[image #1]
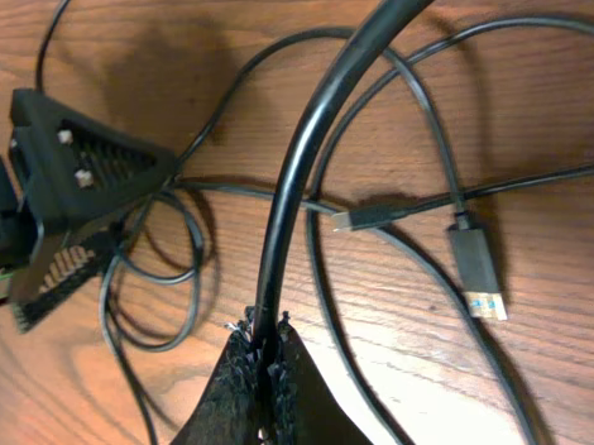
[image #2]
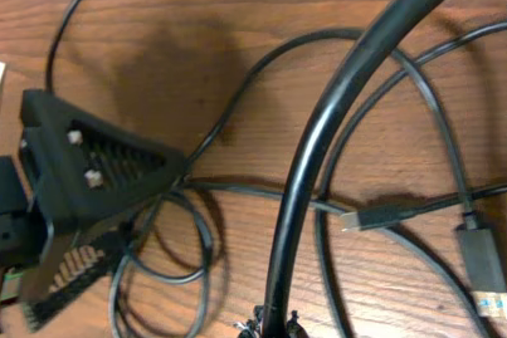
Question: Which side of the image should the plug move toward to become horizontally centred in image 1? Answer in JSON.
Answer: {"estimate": "left"}

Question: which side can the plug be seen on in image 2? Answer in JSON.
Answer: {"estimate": "right"}

